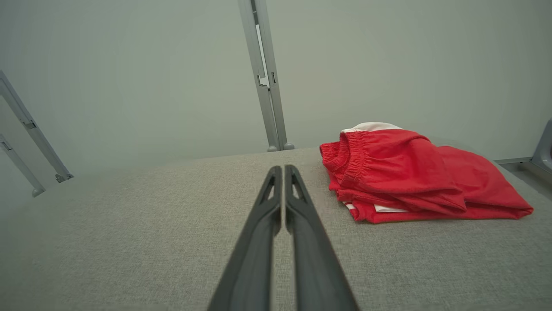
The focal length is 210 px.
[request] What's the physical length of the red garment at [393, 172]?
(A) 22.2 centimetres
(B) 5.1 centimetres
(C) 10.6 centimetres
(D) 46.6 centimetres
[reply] A
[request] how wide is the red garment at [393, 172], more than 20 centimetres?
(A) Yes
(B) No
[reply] B
